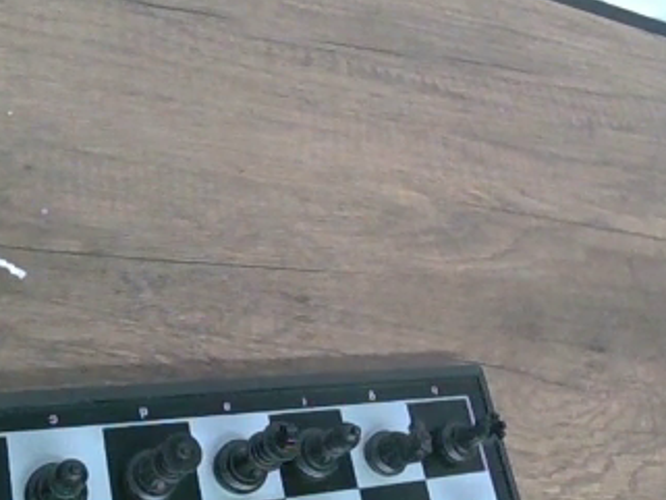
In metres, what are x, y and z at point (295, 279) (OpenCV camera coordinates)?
(-0.017, 0.013, 0.355)

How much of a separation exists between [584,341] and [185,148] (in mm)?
222

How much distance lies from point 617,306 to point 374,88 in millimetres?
173

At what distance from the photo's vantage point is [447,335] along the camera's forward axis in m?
0.381

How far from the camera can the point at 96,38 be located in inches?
14.37

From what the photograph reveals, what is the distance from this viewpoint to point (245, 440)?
0.931ft

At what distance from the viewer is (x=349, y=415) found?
1.034 ft

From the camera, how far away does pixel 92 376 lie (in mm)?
290

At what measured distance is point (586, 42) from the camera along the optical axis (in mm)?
554

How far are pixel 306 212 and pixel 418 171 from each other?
77 mm

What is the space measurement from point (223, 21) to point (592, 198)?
0.752 ft

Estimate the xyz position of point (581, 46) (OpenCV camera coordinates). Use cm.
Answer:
(15.7, -12.7, 54.9)

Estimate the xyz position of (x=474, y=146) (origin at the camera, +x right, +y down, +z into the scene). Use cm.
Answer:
(7.4, -5.4, 45.3)

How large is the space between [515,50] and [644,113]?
101 millimetres

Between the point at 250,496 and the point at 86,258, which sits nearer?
the point at 250,496

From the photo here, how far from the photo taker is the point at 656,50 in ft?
1.933

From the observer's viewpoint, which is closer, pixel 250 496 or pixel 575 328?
pixel 250 496

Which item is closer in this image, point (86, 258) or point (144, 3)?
point (86, 258)

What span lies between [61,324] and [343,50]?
0.727 ft

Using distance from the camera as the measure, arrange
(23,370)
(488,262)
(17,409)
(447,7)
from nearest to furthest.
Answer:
(17,409)
(23,370)
(488,262)
(447,7)

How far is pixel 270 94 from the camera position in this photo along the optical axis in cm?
39.9

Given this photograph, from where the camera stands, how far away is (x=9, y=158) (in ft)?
1.035

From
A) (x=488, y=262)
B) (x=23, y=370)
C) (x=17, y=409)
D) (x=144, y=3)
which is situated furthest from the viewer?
(x=488, y=262)
